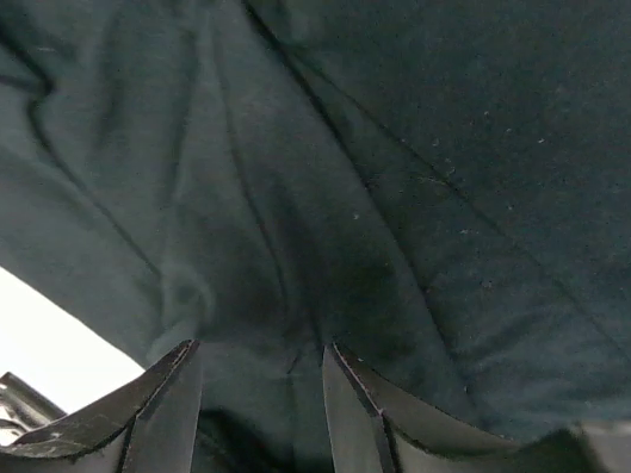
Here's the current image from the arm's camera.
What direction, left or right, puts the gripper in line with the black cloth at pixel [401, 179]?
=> right
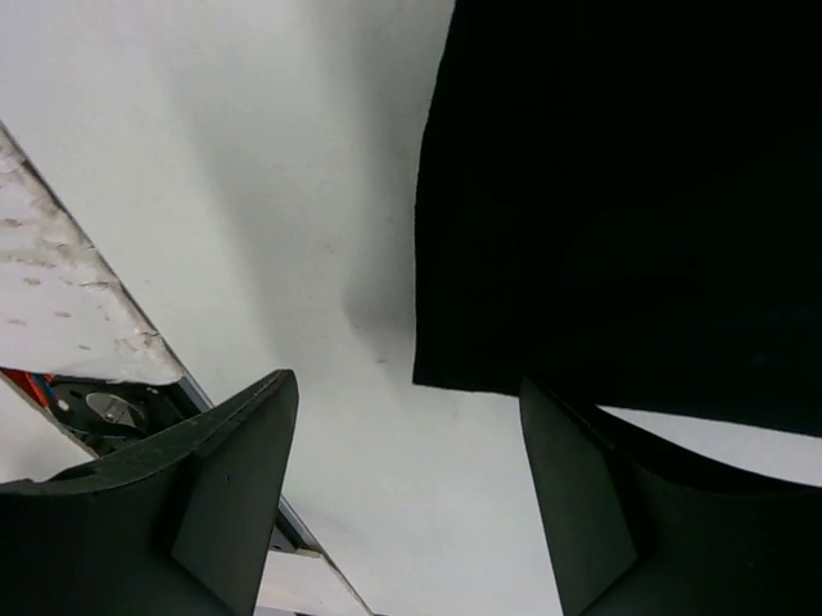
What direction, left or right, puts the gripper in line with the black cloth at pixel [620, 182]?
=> right
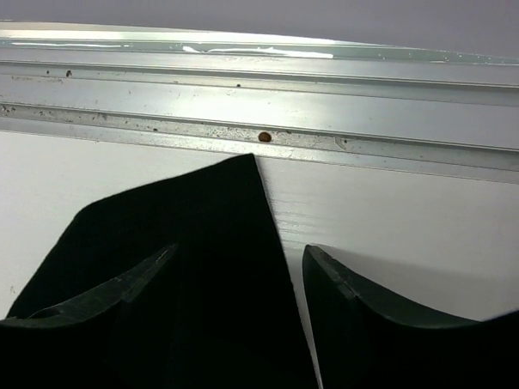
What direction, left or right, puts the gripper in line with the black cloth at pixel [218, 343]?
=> left
